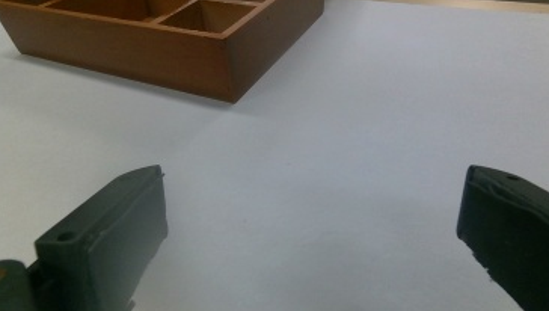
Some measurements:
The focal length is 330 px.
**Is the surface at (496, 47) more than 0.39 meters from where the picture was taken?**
no

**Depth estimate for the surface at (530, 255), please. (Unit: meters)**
Roughly 0.069 meters.

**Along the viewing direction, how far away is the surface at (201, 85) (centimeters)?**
It's roughly 24.6 centimeters from the lens.

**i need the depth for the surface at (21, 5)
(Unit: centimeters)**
The depth is 28.8 centimeters.

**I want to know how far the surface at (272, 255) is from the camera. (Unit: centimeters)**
Around 15.3 centimeters.

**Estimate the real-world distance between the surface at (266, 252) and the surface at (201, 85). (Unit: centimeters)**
Roughly 14.4 centimeters in a straight line.

